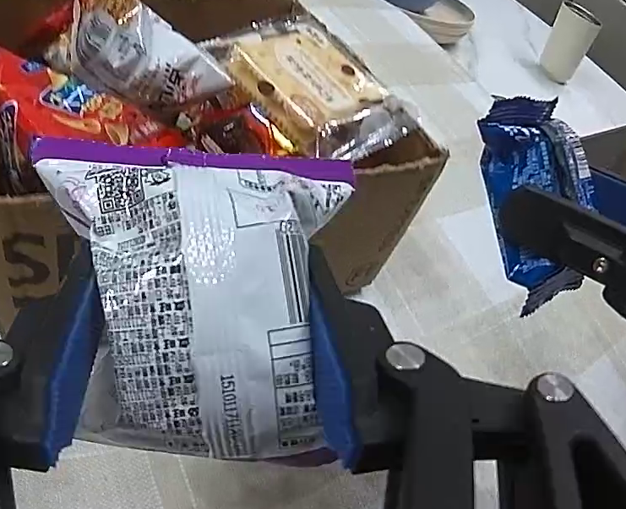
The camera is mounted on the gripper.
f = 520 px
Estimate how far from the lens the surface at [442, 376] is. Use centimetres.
Approximately 8.4 centimetres.

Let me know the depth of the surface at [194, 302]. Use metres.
Estimated at 0.108 metres.

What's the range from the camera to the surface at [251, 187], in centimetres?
That's 12.1 centimetres.

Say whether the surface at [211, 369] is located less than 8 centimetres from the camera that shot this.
No

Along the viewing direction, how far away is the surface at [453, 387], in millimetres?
Looks like 82 millimetres.

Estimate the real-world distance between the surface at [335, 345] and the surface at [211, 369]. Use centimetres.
About 2.8 centimetres.

